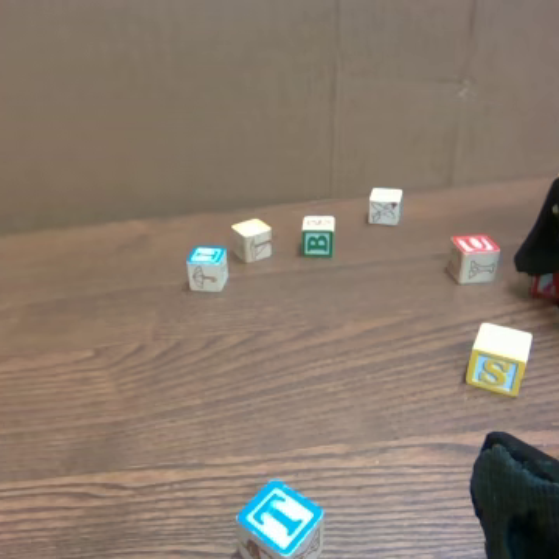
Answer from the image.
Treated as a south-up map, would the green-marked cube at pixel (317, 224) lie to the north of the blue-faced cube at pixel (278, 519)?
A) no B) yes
A) no
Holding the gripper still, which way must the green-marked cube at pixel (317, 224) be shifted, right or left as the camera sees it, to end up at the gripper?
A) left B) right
A) left
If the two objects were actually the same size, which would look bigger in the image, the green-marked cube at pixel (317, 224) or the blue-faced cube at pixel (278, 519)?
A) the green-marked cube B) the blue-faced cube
B) the blue-faced cube
